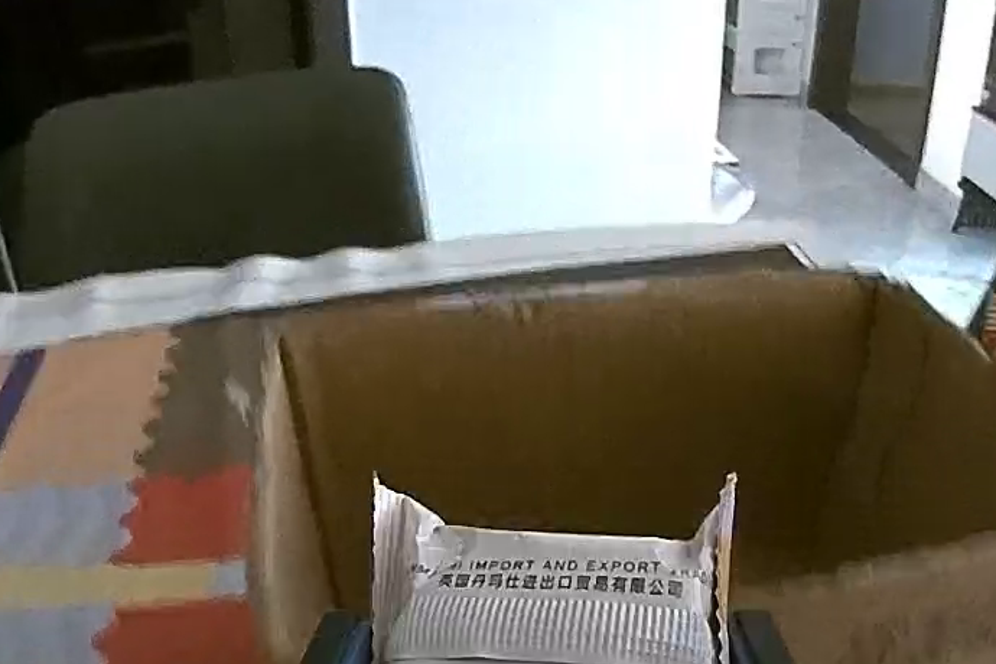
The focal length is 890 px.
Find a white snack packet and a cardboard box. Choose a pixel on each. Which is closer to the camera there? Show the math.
White snack packet: at (550, 653), depth ≈ 10.4 cm
Cardboard box: at (887, 458), depth ≈ 33.9 cm
Depths: 10.4 < 33.9
Answer: white snack packet
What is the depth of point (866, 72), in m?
3.332
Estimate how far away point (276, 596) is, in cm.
19.4
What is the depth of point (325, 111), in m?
0.729
